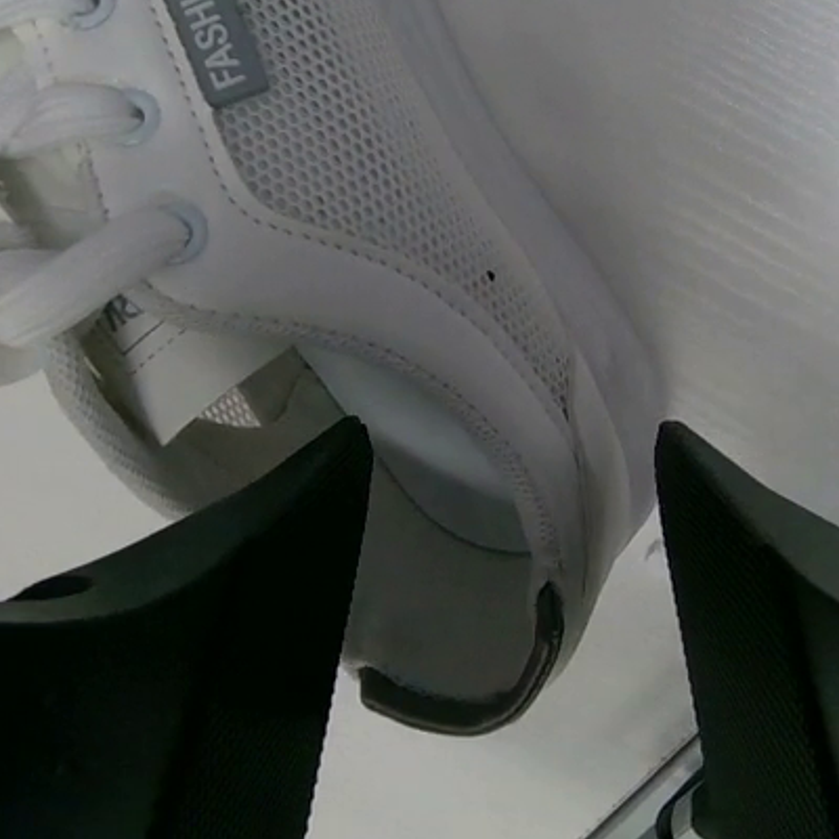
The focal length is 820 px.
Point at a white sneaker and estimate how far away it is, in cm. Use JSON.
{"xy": [200, 120], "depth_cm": 12.2}
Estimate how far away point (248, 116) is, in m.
0.124
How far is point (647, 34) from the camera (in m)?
0.163
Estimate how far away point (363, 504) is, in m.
0.143
